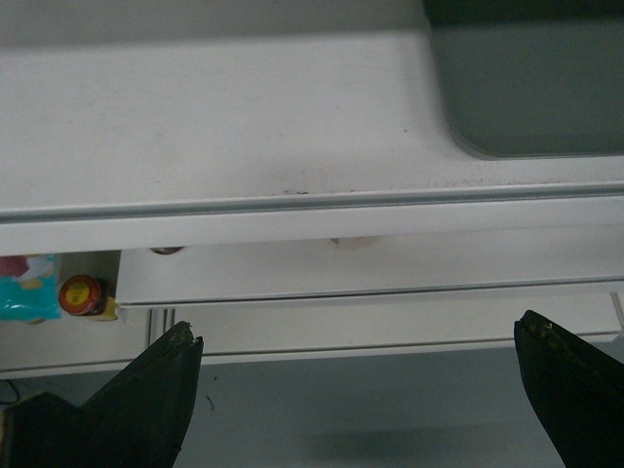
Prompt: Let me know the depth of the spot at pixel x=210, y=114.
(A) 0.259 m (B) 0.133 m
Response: A

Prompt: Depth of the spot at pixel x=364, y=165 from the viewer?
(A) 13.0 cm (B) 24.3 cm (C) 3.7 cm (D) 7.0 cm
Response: B

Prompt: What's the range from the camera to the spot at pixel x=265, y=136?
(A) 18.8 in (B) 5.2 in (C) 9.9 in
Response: C

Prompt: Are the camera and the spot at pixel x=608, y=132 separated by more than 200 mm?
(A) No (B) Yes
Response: B

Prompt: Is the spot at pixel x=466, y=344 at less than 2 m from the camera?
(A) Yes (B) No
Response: A

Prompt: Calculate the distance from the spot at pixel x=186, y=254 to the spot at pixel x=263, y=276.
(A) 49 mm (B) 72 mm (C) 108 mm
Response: C

